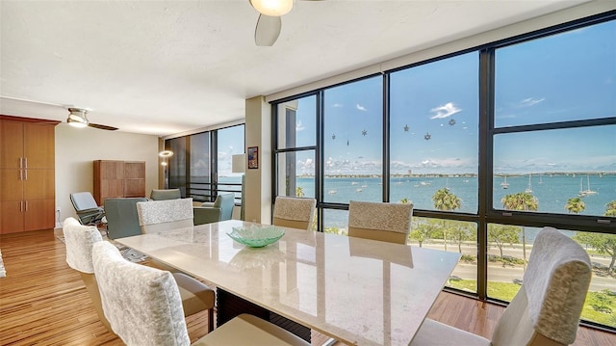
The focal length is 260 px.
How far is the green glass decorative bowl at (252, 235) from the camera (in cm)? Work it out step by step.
Endpoints: (227, 234), (285, 234)
True span ≈ 37.9 cm
Span in the image = 285 − 227 = 58 px
Distance from the camera = focal length × true span ÷ span in the image = 260 × 37.9 ÷ 58 = 169.9 cm
